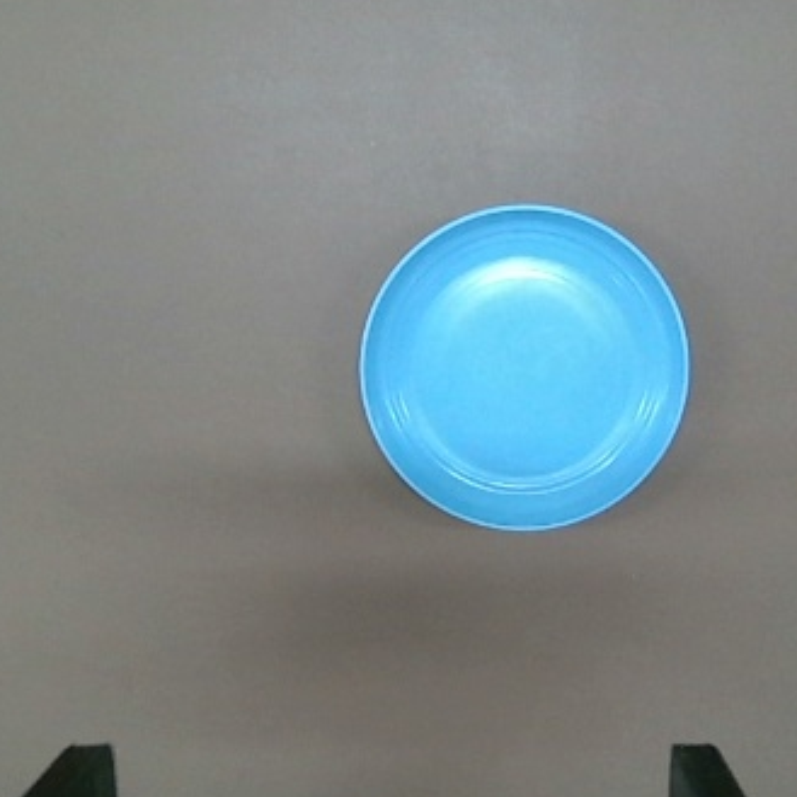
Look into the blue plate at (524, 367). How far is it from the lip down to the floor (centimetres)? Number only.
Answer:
1.7
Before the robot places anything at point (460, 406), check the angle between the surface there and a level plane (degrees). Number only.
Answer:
1
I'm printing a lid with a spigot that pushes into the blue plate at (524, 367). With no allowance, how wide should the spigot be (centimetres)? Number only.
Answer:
18.5
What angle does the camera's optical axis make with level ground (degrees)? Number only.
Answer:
81
